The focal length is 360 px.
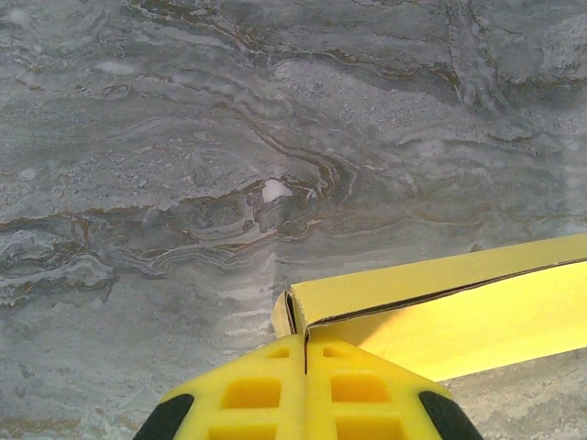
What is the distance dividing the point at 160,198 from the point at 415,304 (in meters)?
0.21

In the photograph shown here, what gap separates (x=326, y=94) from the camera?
0.31m

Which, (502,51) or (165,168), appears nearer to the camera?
(165,168)

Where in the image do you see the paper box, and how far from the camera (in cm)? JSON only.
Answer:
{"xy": [440, 312], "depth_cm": 10.4}

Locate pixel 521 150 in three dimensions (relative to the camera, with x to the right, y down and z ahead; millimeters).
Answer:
(187, -58, 299)

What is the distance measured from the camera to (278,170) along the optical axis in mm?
275

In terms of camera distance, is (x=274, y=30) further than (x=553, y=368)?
Yes

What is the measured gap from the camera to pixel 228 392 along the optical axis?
0.07 meters

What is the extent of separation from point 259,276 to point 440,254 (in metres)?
0.13

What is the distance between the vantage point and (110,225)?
0.813 ft

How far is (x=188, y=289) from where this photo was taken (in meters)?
0.23

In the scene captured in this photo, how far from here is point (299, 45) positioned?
0.33m

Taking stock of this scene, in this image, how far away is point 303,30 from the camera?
1.110 feet

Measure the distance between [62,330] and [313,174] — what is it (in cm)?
19.5

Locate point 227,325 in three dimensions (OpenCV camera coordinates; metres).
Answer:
(-0.044, 0.067, 0.227)

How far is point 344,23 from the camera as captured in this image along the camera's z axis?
1.136 ft

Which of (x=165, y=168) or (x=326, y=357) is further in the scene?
(x=165, y=168)

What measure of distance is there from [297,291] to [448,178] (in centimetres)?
22.1
